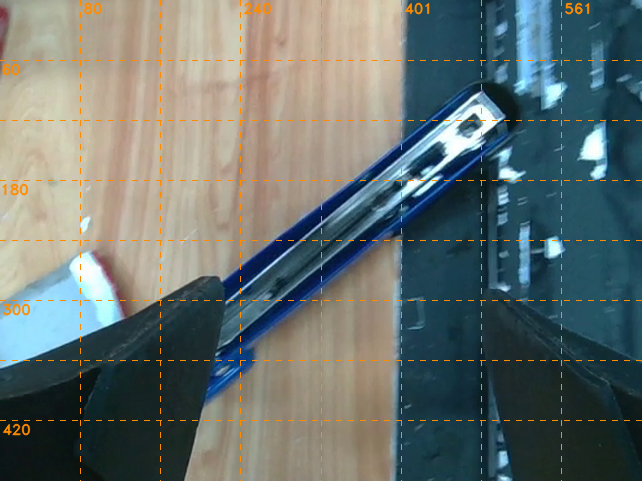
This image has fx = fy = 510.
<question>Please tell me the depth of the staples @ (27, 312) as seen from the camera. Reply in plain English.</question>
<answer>The staples @ (27, 312) appear at a camera distance of 22.3 cm.</answer>
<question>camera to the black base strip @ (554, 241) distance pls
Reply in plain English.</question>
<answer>The black base strip @ (554, 241) lies at roughly 19.0 cm from the camera.</answer>
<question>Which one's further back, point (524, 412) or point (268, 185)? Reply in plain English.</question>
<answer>Checking point (524, 412) against point (268, 185), the farther from the camera turns out to be point (268, 185).</answer>
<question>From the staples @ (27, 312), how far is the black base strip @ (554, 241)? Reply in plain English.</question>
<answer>The distance from the staples @ (27, 312) to the black base strip @ (554, 241) is 22.0 cm.</answer>
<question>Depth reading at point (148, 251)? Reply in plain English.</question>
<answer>The image puts point (148, 251) at a depth of 22.1 cm.</answer>
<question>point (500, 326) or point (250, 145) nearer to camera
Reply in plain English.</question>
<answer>Weighing point (500, 326) against point (250, 145) for camera distance, the nearer is point (500, 326).</answer>
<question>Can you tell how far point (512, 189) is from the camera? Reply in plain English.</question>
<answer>Looking through the camera, point (512, 189) is about 19.6 cm away.</answer>
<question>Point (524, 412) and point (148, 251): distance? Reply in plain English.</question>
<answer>Point (524, 412) and point (148, 251) sit about 16.6 cm from each other.</answer>
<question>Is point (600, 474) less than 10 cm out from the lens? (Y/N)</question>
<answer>Y</answer>
